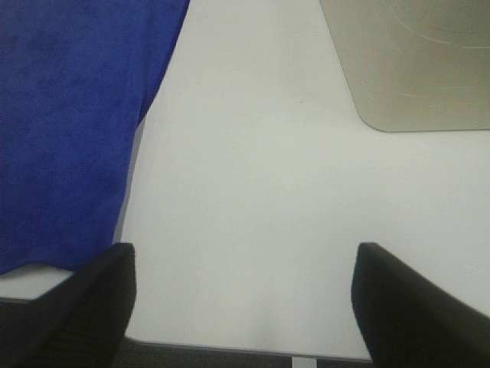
the beige container near (413,62) along-axis offset from the gripper tips	10.3 inches
horizontal and vertical TCP correction for the beige container near (413,62)	6.3 inches to the right, 1.5 inches up
